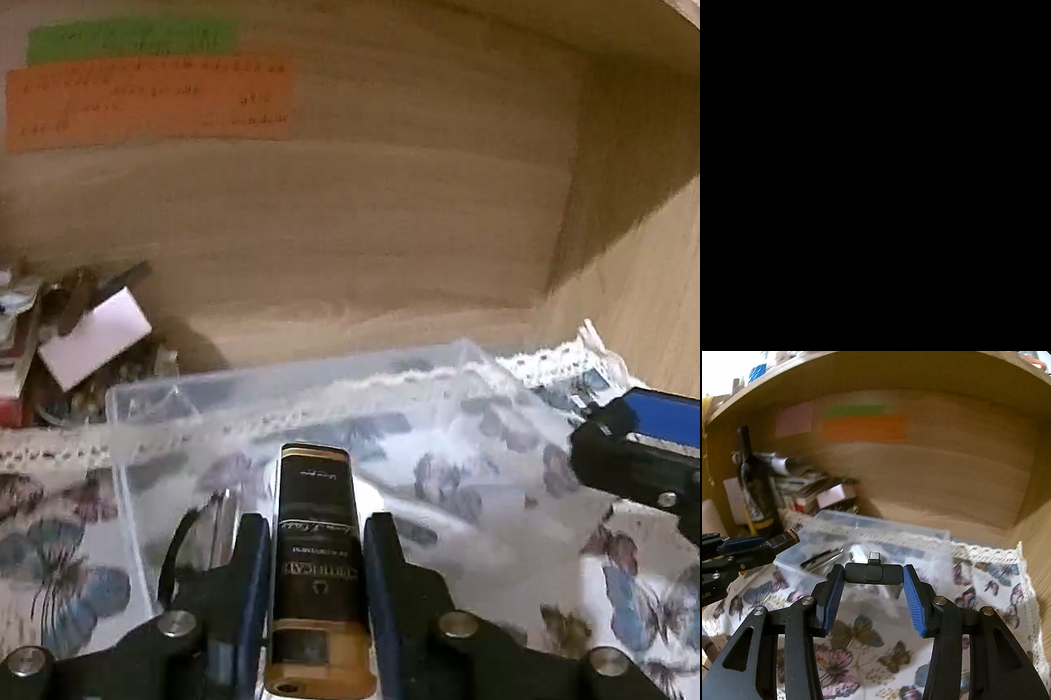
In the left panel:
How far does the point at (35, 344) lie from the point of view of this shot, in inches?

approximately 10.9 inches

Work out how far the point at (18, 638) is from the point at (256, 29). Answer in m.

approximately 0.406 metres

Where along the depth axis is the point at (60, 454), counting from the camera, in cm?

approximately 26.6 centimetres

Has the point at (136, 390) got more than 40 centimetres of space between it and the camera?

no

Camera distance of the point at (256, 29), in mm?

approximately 300 millimetres

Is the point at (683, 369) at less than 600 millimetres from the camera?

yes

